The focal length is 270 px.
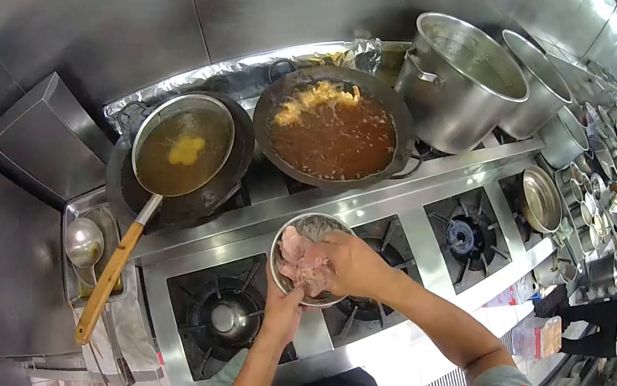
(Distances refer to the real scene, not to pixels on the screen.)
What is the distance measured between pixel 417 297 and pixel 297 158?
414 millimetres

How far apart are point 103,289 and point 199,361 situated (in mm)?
360

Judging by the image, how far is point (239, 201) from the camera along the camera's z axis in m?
0.647

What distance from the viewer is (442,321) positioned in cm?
31.3

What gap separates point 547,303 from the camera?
4.499 feet

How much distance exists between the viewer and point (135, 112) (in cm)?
63.1

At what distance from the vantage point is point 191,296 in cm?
64.5

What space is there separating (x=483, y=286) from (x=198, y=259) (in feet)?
2.983

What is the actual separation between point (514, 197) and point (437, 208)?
1.326 ft

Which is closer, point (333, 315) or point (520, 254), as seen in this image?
point (333, 315)

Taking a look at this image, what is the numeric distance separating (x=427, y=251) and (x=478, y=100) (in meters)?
0.469

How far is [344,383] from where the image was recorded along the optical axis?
540mm

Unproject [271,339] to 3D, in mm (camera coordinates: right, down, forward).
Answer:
(-56, 221, 354)

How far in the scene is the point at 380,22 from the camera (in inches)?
28.43

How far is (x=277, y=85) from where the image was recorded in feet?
2.307

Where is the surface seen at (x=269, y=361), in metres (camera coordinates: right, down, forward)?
(-0.061, 0.260, 0.347)

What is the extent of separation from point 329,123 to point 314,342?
579 millimetres

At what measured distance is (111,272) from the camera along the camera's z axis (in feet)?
1.275

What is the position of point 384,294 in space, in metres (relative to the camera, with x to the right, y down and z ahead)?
(0.106, 0.139, 0.336)
